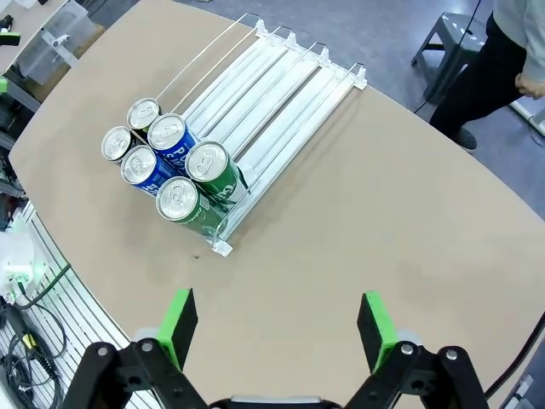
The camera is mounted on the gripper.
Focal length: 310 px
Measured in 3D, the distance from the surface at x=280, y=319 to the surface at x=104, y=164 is 0.43 m.
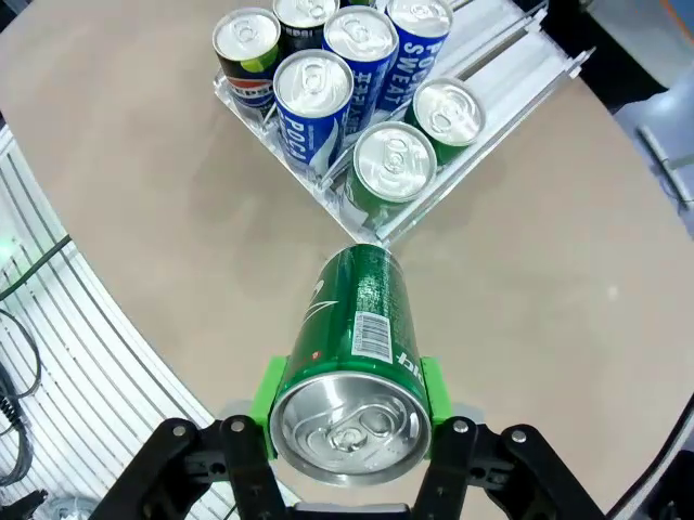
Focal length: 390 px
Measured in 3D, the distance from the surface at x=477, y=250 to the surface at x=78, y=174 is 0.44 m.
